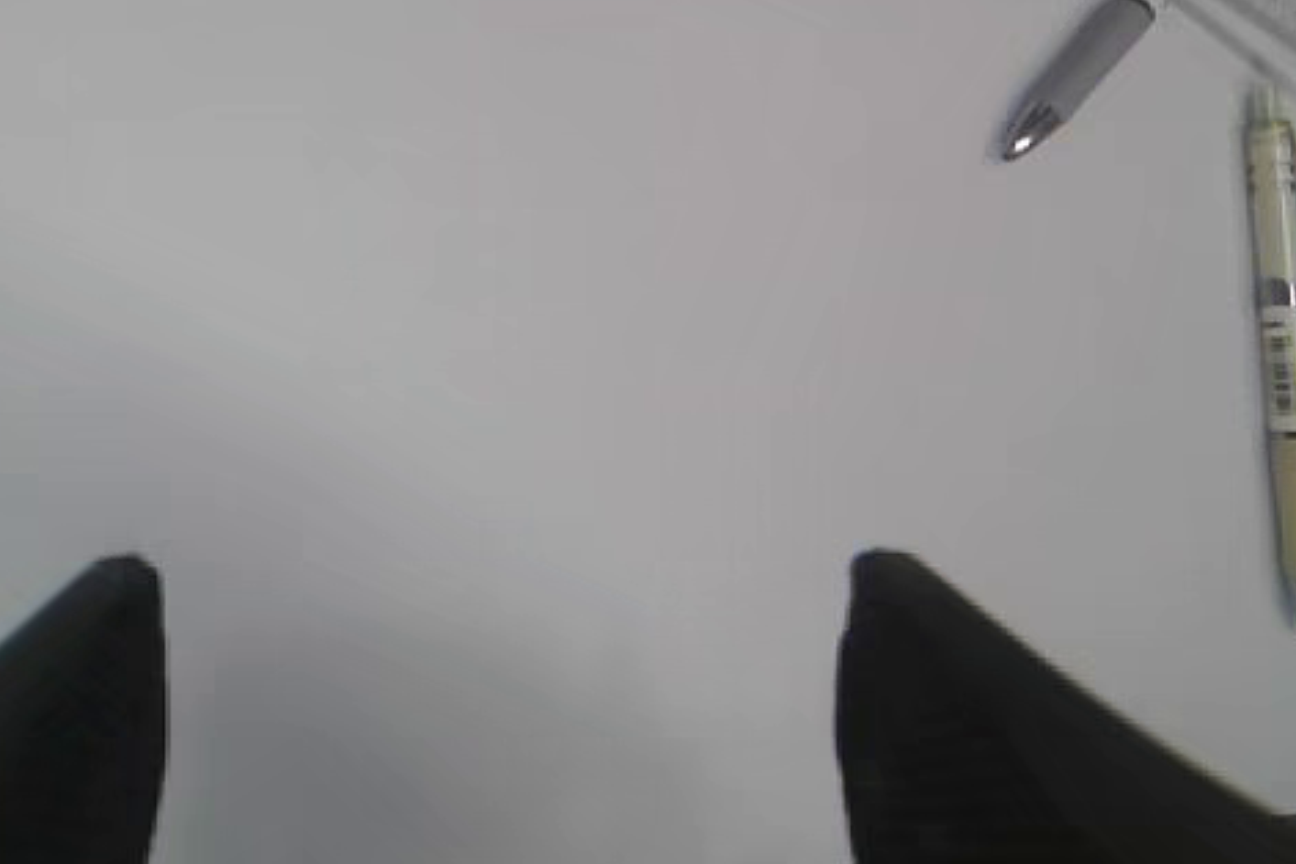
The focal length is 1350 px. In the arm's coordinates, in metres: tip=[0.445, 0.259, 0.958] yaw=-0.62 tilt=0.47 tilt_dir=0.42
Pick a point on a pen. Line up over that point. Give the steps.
Pen: at (1278, 169)
Spot straight below the gripper: (284, 462)
Error right in the image ≈ 0.254 m
Error up in the image ≈ 0.074 m
Image right, in the arm's axes = (cos(yaw), sin(yaw)) = (cos(-0.62), sin(-0.62)) = (0.814, -0.581)
Image up, in the arm's axes = (-sin(yaw), cos(yaw)) = (0.581, 0.814)
Move = error right × image right + error up × image up = 0.254 × (0.814, -0.581) + 0.074 × (0.581, 0.814) = (0.250, -0.087) m
New position = tip + move = (0.445, 0.259) + (0.250, -0.087) = (0.695, 0.172) m
Length of the move = √(0.250² + (-0.087)²) = 0.265 m
Lined up before moving (within 0.02 m)? 0.265 ≥ 0.02, so no
